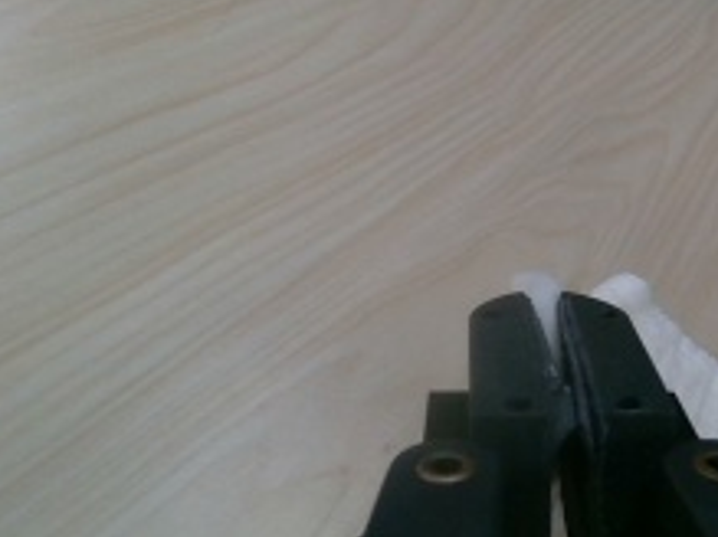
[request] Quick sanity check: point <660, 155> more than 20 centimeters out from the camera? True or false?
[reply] true
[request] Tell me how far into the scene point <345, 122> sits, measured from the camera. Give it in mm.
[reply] about 280 millimeters
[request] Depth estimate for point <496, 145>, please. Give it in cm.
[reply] about 29.4 centimeters
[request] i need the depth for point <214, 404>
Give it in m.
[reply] about 0.199 meters
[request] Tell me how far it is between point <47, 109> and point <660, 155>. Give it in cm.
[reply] about 24.9 centimeters
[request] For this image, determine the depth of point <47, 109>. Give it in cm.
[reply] about 25.0 centimeters
